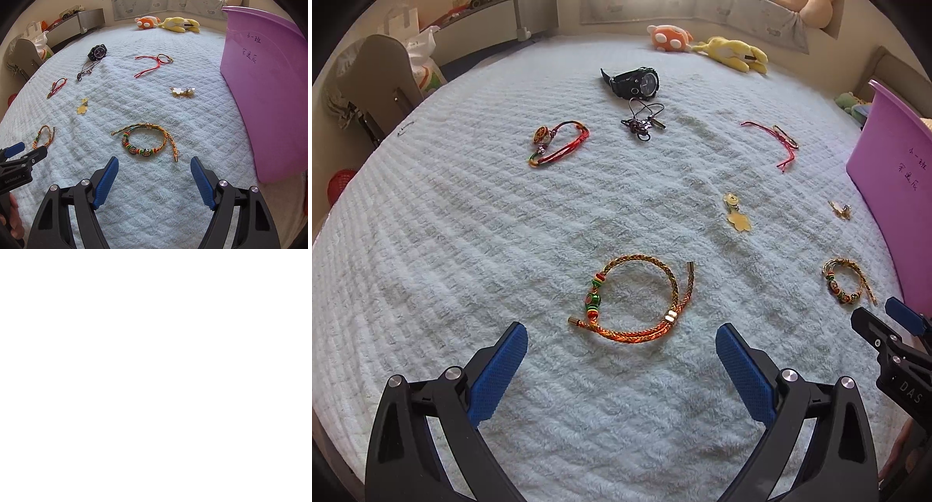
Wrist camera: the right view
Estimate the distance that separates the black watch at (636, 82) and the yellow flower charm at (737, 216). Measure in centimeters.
About 23.6 cm apart.
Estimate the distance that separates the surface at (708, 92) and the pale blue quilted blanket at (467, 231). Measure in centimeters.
About 41.5 cm apart.
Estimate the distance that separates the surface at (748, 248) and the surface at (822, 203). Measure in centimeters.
About 14.9 cm apart.
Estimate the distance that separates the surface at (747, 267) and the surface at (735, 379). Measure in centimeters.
About 8.6 cm apart.
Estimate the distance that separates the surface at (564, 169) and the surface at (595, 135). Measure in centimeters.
About 6.5 cm apart.
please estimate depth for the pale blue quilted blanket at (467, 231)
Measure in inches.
The depth is 6.3 in.
